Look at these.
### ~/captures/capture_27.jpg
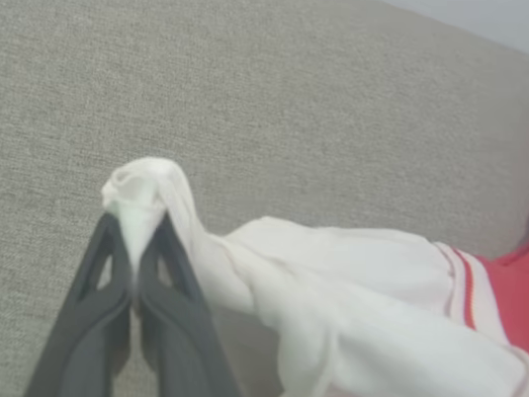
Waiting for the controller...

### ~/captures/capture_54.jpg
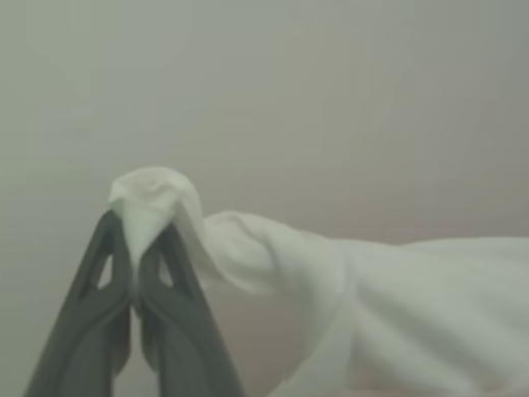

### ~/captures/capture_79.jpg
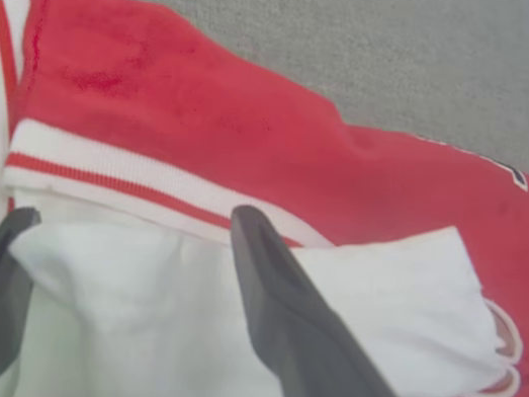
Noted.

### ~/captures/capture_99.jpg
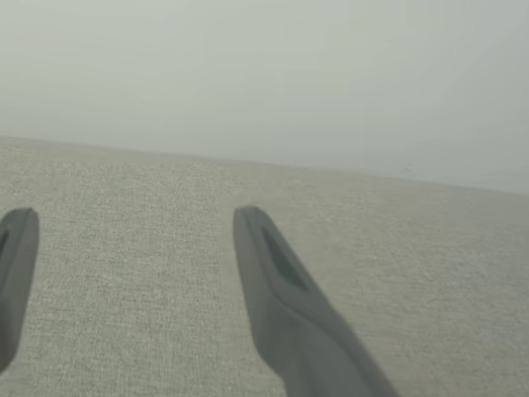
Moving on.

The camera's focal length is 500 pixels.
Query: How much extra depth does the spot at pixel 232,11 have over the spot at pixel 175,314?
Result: Looks like 27.7 centimetres.
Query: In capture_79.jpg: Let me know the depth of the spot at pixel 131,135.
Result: 13.6 centimetres.
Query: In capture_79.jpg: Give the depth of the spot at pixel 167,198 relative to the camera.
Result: Roughly 13.7 centimetres.
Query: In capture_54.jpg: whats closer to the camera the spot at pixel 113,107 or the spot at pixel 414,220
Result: The spot at pixel 113,107, I think.
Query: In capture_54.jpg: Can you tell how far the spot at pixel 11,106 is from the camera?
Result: It's about 23.5 centimetres away.
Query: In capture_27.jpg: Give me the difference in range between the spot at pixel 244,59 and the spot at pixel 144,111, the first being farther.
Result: Estimated 6.3 centimetres.
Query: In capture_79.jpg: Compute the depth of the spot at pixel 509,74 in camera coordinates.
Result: Roughly 30.2 centimetres from the viewpoint.
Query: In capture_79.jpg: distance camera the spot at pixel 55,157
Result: Around 12.1 centimetres.
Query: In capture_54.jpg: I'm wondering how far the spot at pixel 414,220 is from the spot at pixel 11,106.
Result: Straight line: 22.7 centimetres.
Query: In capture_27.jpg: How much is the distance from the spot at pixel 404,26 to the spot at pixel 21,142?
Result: approx 33.0 centimetres
